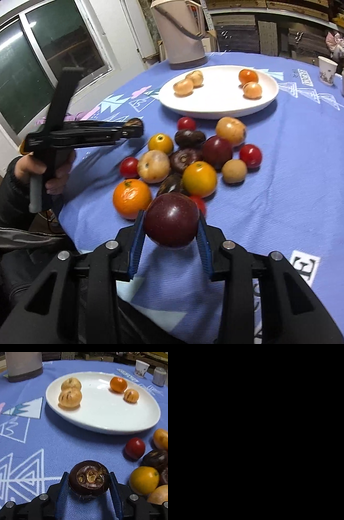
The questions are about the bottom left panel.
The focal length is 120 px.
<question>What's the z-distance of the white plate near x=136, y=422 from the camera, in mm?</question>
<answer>roughly 221 millimetres</answer>
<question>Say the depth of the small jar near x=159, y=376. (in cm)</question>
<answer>roughly 42.6 centimetres</answer>
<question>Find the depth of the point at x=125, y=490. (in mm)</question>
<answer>roughly 84 millimetres</answer>
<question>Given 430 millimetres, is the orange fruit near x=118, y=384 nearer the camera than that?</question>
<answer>yes</answer>
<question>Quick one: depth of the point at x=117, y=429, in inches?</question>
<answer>roughly 6.2 inches</answer>
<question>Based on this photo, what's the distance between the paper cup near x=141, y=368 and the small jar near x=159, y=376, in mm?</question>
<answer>roughly 95 millimetres</answer>
